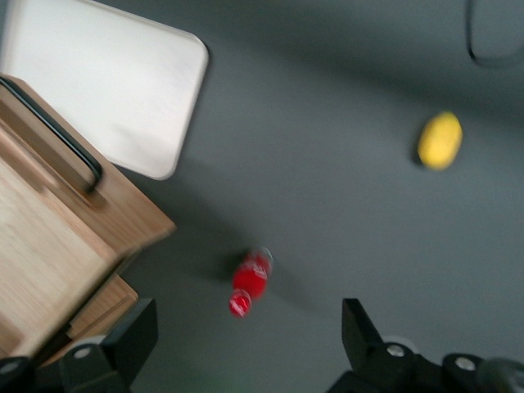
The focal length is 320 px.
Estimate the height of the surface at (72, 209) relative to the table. roughly 304mm
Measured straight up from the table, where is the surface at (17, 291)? roughly 225mm
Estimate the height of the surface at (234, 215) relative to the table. roughly 0mm
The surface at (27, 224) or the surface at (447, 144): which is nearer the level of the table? the surface at (447, 144)
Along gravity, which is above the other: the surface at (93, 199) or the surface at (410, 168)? the surface at (93, 199)
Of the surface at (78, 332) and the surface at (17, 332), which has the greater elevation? the surface at (17, 332)
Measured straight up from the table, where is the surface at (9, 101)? roughly 274mm
